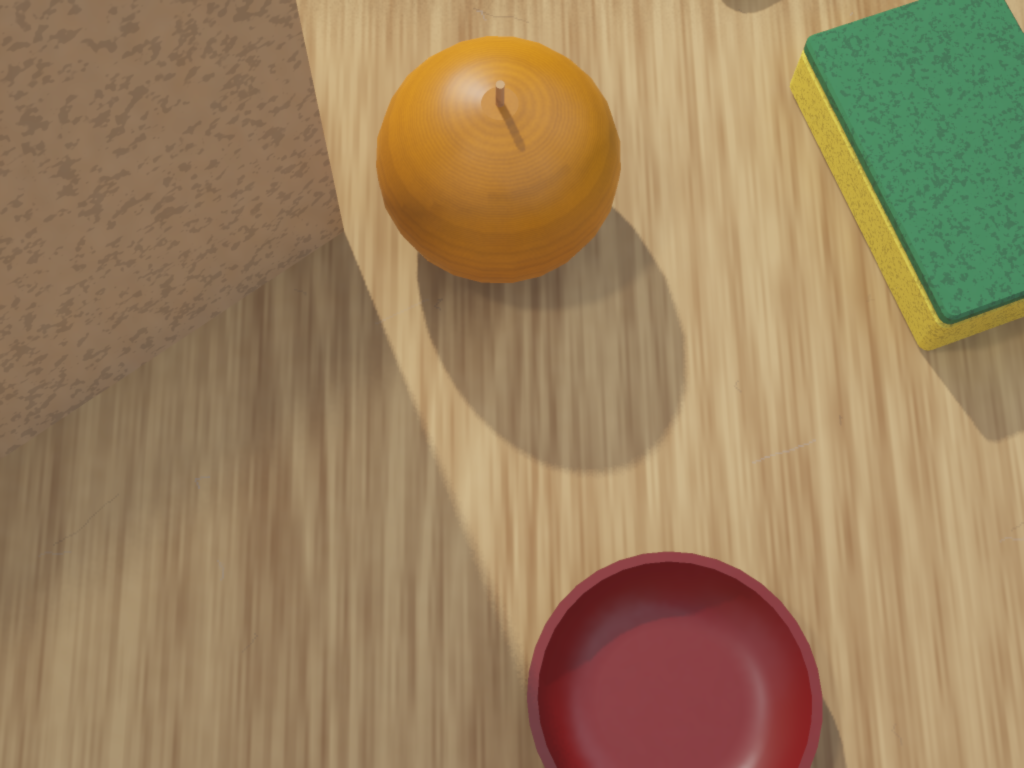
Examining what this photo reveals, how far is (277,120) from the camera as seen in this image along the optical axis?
388 millimetres

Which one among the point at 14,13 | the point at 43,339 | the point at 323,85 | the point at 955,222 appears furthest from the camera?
the point at 323,85

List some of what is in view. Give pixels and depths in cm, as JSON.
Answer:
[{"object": "bowl", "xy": [673, 671], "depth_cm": 42.2}]

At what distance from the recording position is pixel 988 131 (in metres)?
0.454

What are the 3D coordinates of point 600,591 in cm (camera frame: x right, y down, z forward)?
(2.6, 6.0, 42.0)

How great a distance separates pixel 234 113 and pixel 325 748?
180 mm

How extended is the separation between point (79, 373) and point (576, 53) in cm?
19.6

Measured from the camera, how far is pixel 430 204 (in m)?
0.415

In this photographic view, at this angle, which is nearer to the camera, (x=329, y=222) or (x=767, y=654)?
(x=767, y=654)

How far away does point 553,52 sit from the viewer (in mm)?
428

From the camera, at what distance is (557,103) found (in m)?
0.413

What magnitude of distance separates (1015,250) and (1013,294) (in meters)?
0.015

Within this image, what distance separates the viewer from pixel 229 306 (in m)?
0.461

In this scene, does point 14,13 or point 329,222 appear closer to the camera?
point 14,13

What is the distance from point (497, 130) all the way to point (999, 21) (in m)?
0.177

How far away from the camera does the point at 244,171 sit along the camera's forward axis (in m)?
0.398

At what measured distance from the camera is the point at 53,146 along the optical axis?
33.3cm

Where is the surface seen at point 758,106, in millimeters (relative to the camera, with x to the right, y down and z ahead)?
(83, -93, 489)
